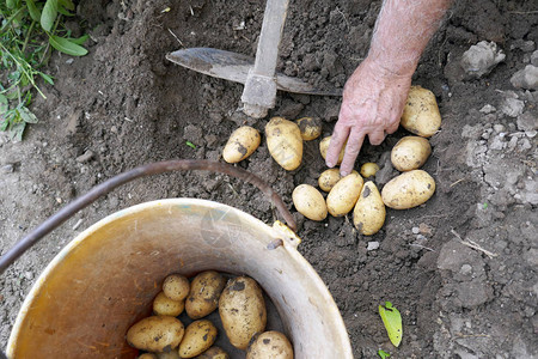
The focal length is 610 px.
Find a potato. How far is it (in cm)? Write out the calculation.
Position in the image: (242, 310)
Endpoints: (242, 277), (242, 350)
Size in the image = 350 - 277 = 73 px
True size ≈ 11.5 cm
Distance = focal length × true size / size in the image = 610 × 11.5 / 73 = 96.1 cm
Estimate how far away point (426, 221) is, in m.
0.992
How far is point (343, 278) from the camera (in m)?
1.034
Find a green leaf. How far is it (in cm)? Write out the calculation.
Position in the image: (391, 322)
Endpoints: (385, 302), (398, 345)
Size in the image = √((398 - 385)² + (345 - 302)²) = 45 px
True size ≈ 7.3 cm
Distance = focal length × true size / size in the image = 610 × 7.3 / 45 = 99.0 cm
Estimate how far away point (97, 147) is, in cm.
110.8
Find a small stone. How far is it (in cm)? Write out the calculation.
Position in the image: (481, 59)
Endpoints: (463, 68), (500, 49)
Size in the image = √((500 - 463)² + (68 - 49)²) = 42 px
True size ≈ 6.8 cm
Distance = focal length × true size / size in the image = 610 × 6.8 / 42 = 98.8 cm
